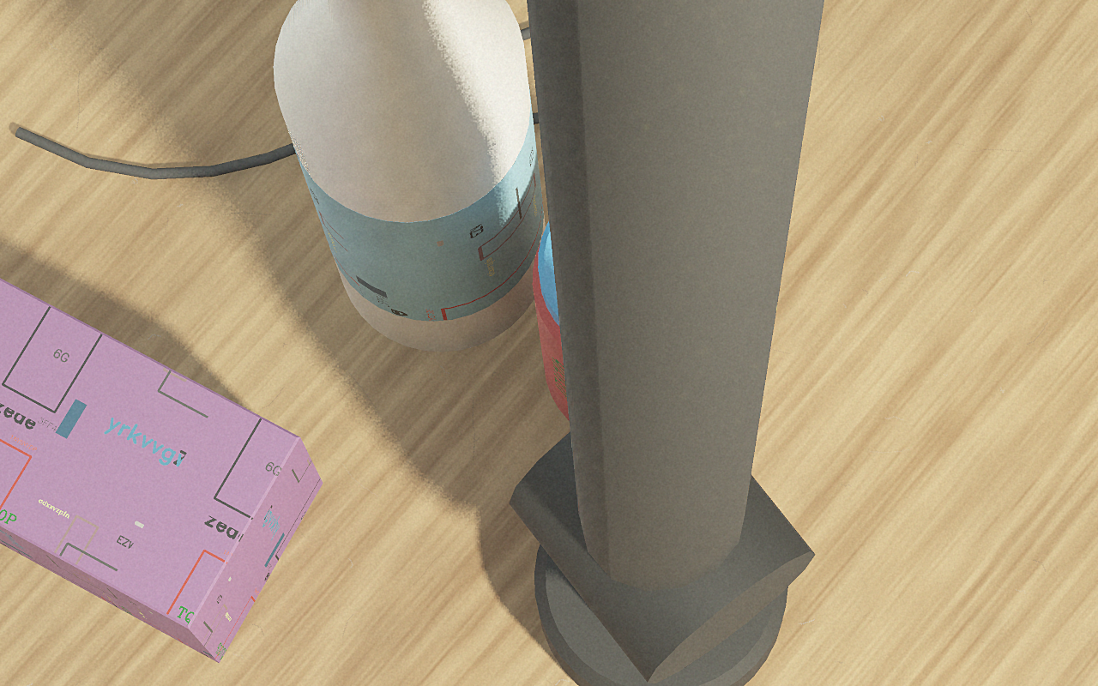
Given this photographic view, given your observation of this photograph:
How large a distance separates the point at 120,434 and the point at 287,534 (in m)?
0.081

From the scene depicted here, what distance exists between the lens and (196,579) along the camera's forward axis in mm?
949

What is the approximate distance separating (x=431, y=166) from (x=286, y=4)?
0.242 metres

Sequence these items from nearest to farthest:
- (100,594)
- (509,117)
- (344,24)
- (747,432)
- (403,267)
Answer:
1. (747,432)
2. (344,24)
3. (509,117)
4. (403,267)
5. (100,594)

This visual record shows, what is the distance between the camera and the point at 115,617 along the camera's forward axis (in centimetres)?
101.8

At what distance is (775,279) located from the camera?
0.609 meters

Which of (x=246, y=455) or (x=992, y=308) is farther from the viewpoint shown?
(x=992, y=308)

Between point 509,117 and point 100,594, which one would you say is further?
point 100,594

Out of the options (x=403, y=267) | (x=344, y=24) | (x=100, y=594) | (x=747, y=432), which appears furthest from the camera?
(x=100, y=594)

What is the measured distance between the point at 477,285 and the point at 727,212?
0.447 metres

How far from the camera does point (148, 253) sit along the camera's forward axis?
41.49 inches

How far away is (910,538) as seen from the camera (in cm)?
101.5

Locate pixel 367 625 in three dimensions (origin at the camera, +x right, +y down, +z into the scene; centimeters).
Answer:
(-6.3, 9.9, 101.4)

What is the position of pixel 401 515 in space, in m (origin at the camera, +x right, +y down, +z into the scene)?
(-0.052, 0.061, 1.024)

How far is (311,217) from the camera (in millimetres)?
1055

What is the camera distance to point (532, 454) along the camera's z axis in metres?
1.028

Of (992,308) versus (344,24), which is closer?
(344,24)

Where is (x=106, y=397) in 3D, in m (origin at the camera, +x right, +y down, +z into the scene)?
(-0.148, 0.018, 0.967)

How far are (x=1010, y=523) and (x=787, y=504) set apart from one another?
0.078 meters

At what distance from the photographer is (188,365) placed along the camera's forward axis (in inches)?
41.02

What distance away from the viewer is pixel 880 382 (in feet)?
3.383

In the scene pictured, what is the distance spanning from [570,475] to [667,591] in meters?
0.046

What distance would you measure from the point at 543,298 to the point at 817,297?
0.148 m
